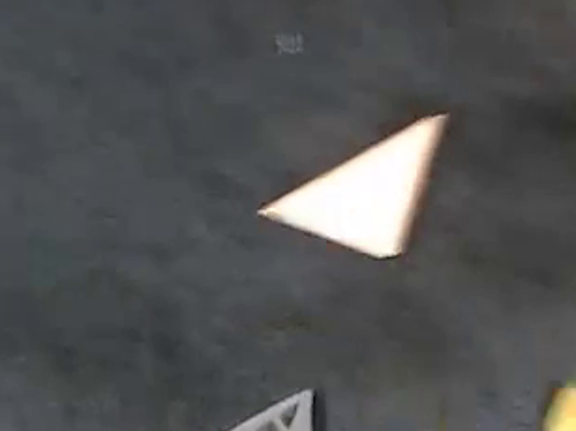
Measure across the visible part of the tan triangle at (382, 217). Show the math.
Real size ~ 2.8 cm
Opposite edges: (350, 160), (400, 250)
Apparent size = sqrt((400 - 350)**2 + (250 - 160)**2) = 103 px
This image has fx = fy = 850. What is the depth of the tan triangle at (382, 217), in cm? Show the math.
Distance from the camera = focal length * real size / apparent size = 850 * 2.8 / 103 = 23.1 cm
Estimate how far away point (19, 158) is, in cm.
24.7
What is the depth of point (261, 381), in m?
0.26
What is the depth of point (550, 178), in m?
0.21
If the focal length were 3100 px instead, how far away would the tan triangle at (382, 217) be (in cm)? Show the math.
Distance from the camera = focal length * real size / apparent size = 3100 * 2.8 / 103 = 84.3 cm
